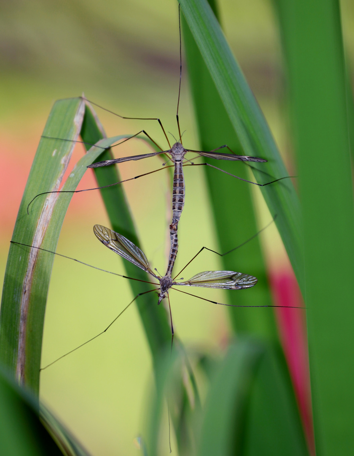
**Next, the distance between the green grass blade @ (128, 231) and the spot at (35, 315).**
1.0 in

**how far away is the mating crane fly pair @ (177, 209) from the crane fly @ (165, 280)**
0.6 in

**What's the z-distance of the mating crane fly pair @ (177, 209) from the camera?**
3.0 in

**Estimate how far from the lens the crane fly @ (165, 280) is.**
3.1 in

**What's the distance between the spot at (331, 176) and the spot at (230, 69)?**
1.0 in

**Depth estimate for the green grass blade @ (128, 231), please.**
2.9 in

**Which object, the spot at (35, 315) or the spot at (331, 176), has more distance to the camera?**
The spot at (35, 315)

